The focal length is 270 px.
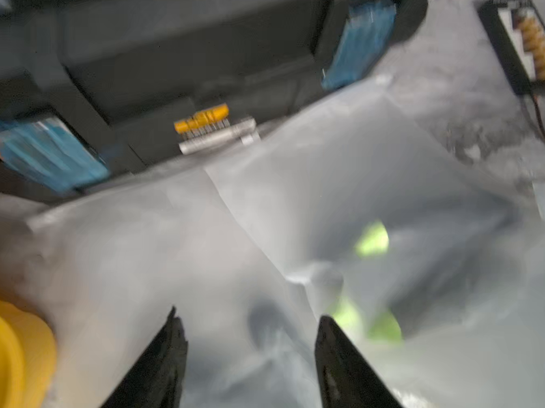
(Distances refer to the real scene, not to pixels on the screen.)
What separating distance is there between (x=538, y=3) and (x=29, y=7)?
2.067 ft

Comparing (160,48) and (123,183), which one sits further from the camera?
(123,183)

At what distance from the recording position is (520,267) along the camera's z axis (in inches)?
12.70

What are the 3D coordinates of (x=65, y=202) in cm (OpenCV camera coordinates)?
(-21.3, -0.1, 26.3)

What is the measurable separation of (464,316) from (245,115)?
291 mm

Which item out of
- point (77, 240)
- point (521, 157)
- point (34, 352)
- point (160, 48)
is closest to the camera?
point (160, 48)

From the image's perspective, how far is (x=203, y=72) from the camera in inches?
7.02

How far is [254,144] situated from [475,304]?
0.912 feet

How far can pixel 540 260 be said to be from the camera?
0.328 m

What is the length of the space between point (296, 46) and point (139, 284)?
0.243m

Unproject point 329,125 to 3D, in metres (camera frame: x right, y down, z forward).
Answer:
(0.067, -0.089, 0.325)

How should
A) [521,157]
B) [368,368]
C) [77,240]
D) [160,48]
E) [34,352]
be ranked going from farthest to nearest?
[521,157] → [77,240] → [34,352] → [160,48] → [368,368]

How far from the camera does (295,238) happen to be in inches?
11.47

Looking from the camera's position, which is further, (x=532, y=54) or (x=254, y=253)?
(x=532, y=54)

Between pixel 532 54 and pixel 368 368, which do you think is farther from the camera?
pixel 532 54

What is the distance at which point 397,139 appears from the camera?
1.099ft

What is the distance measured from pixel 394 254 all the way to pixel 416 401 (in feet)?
0.405

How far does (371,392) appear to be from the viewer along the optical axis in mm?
68

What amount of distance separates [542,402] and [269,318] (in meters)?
0.268

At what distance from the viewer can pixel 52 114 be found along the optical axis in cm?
14.6

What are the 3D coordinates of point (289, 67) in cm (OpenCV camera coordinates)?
(1.3, -10.4, 21.3)

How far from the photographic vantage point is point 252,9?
0.499 ft

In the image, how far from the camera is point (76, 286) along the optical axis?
0.251 metres
